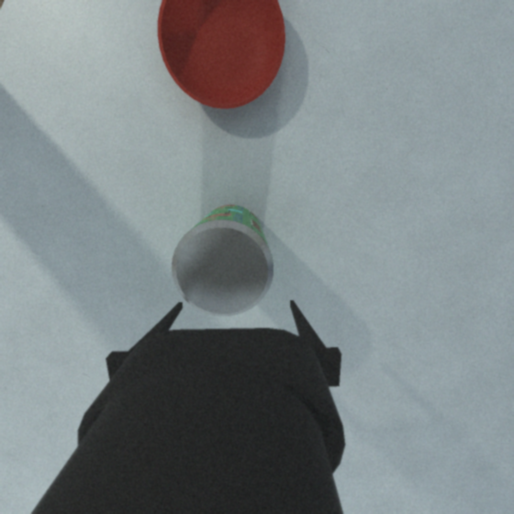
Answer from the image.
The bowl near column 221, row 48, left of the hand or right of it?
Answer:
left
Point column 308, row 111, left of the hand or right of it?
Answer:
right
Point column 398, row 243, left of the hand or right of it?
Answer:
right
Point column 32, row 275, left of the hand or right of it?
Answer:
left
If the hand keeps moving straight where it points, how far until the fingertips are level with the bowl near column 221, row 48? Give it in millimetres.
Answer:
106 millimetres
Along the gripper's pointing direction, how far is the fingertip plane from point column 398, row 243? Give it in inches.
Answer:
4.8 inches
